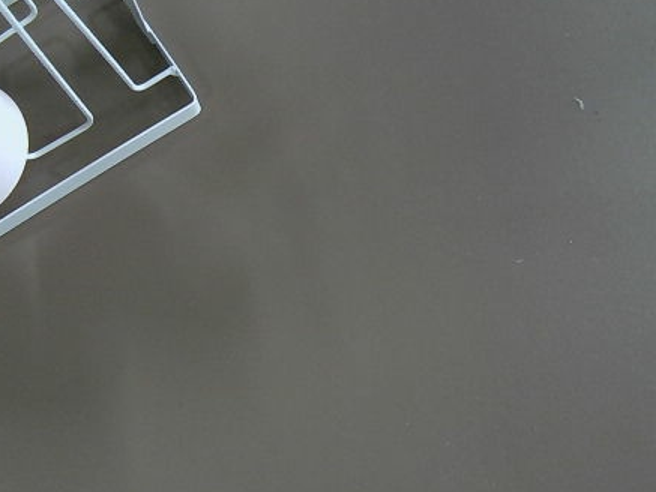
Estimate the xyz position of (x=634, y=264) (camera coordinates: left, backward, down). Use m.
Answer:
(-0.172, -0.395, 0.011)

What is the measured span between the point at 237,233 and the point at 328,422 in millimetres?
116

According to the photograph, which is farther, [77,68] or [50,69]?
[77,68]

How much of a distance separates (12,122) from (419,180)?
217 millimetres

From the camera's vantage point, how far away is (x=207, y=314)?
385 millimetres

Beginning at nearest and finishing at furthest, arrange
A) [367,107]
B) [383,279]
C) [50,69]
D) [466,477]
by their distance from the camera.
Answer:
[50,69]
[466,477]
[383,279]
[367,107]

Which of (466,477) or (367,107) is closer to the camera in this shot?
(466,477)

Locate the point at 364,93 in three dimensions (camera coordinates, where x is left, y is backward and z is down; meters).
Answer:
(-0.022, -0.419, -0.091)

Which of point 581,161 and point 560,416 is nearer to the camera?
point 560,416

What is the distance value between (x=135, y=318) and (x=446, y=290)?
0.567 feet

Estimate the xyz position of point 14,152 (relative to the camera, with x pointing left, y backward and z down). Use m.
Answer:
(0.140, -0.311, -0.042)

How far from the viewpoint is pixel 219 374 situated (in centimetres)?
37.7

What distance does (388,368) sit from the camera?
37.9 centimetres

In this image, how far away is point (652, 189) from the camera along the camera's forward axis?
40.6 cm

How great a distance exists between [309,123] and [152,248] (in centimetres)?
11.7

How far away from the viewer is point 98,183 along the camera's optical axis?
15.87 inches

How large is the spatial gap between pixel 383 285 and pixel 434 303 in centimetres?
3.0

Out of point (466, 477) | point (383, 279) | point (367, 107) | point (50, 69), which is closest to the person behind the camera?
point (50, 69)

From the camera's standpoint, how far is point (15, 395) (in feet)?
1.223

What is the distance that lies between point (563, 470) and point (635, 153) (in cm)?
18.7

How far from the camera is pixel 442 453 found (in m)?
0.368

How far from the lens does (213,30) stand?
0.428 meters

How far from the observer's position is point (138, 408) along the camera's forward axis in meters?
0.372
